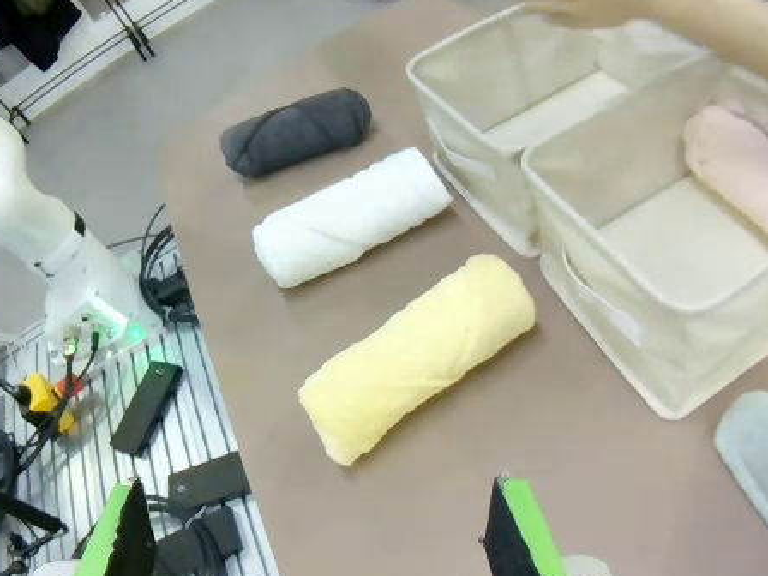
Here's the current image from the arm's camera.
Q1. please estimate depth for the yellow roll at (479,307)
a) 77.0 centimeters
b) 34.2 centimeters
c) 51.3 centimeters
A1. c)

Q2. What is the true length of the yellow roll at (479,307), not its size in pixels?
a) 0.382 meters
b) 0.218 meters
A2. b)

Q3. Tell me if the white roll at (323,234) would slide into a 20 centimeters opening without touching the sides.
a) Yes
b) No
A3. a)

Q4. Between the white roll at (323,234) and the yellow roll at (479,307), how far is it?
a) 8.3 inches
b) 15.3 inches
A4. a)

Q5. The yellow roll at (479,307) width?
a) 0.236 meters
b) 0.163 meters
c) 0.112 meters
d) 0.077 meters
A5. d)

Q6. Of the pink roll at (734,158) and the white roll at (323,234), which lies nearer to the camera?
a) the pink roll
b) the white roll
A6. a)

